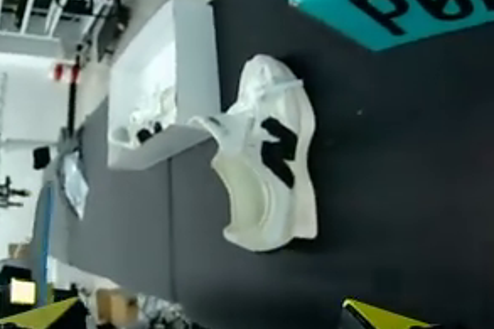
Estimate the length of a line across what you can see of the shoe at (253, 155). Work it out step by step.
True size ≈ 14.4 cm
Edge pixels: (212, 167), (311, 139)
Apparent size = √((311 - 212)² + (167 - 139)²) = 103 px
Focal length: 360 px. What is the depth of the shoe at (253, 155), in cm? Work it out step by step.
Depth = focal length × true size / apparent size = 360 × 14.4 / 103 = 50.3 cm
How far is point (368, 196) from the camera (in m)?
0.414
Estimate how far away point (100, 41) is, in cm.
379.5
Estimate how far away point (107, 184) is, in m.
1.249
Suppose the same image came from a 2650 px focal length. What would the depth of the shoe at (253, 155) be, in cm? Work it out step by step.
Depth = focal length × true size / apparent size = 2650 × 14.4 / 103 = 370.5 cm
